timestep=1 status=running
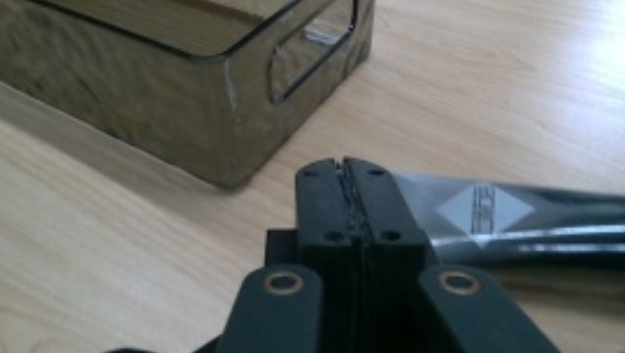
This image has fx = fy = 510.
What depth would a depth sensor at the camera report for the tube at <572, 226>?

19.2 centimeters.

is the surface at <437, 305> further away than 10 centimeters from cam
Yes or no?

No.

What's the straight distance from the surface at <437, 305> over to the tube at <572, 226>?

15.2 centimeters.

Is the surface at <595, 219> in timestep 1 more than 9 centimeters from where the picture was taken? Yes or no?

Yes.

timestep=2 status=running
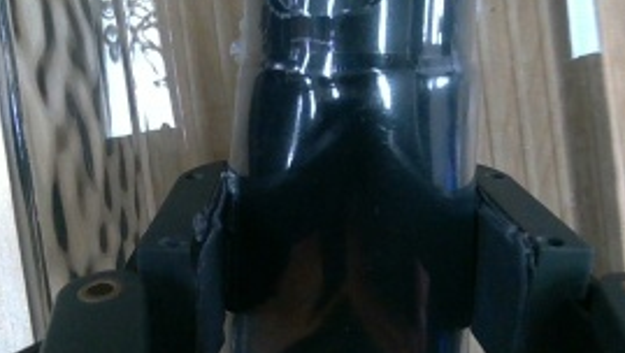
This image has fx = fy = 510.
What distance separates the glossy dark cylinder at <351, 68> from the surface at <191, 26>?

9.1 centimeters.

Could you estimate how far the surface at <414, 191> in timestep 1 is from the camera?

21.6 centimeters.

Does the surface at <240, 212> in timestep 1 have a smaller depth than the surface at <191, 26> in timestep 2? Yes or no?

No.

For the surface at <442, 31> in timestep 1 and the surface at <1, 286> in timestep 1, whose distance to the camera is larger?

The surface at <442, 31> in timestep 1.

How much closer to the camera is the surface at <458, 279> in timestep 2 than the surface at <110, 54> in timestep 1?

12.7 centimeters.

